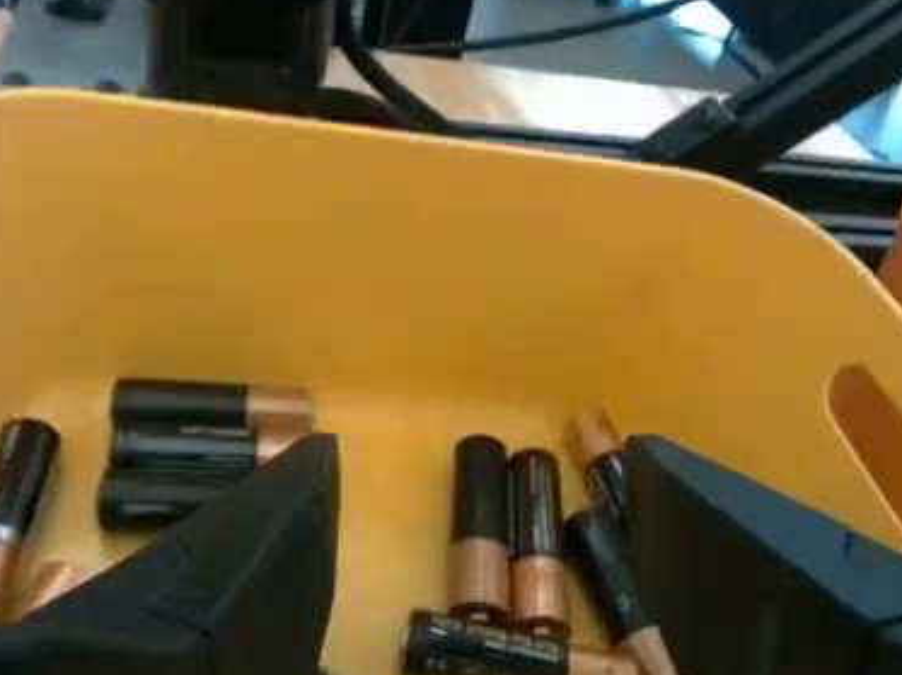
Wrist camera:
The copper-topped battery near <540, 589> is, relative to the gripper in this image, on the right.
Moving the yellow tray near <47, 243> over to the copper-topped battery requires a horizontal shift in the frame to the right.
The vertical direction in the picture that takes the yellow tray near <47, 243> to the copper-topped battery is down.
